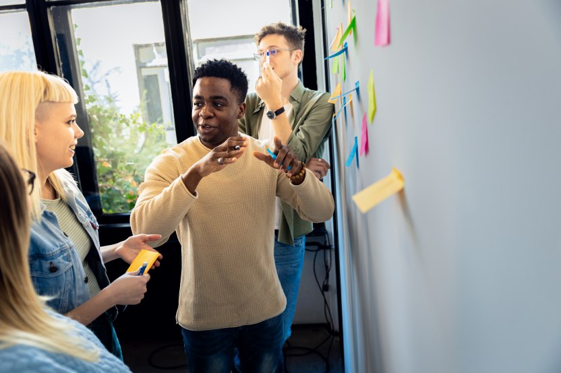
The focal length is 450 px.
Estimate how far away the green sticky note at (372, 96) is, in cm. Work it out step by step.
Edge pixels: (371, 69), (372, 122)
True size ≈ 10.3 cm
Size in pixels = √((372 − 371)² + (122 − 69)²) = 53 px
Distance from the camera = focal length × true size / size in pixels = 450 × 10.3 / 53 = 87.5 cm
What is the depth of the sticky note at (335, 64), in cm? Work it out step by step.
Edge pixels: (335, 57), (334, 74)
True size ≈ 6.1 cm
Size in pixels = √((335 − 334)² + (74 − 57)²) = 17 px
Distance from the camera = focal length × true size / size in pixels = 450 × 6.1 / 17 = 161.5 cm
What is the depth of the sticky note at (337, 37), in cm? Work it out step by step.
Edge pixels: (341, 24), (333, 51)
True size ≈ 8.7 cm
Size in pixels = √((341 − 333)² + (51 − 24)²) = 28 px
Distance from the camera = focal length × true size / size in pixels = 450 × 8.7 / 28 = 139.8 cm
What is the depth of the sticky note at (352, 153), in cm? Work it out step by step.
Edge pixels: (357, 137), (346, 167)
True size ≈ 8.6 cm
Size in pixels = √((357 − 346)² + (167 − 137)²) = 32 px
Distance from the camera = focal length × true size / size in pixels = 450 × 8.6 / 32 = 120.9 cm
